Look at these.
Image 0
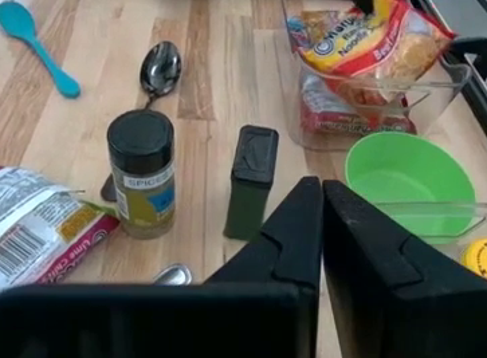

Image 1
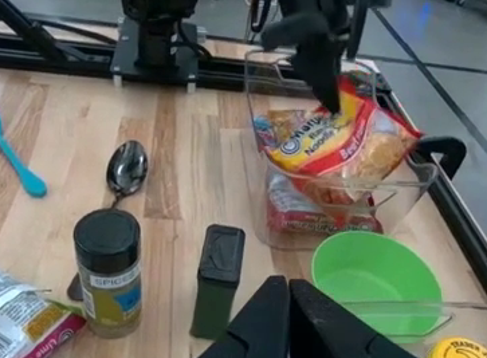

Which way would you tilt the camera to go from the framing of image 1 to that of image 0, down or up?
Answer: down
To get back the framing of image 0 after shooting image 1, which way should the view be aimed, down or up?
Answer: down
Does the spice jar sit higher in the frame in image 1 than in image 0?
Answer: no
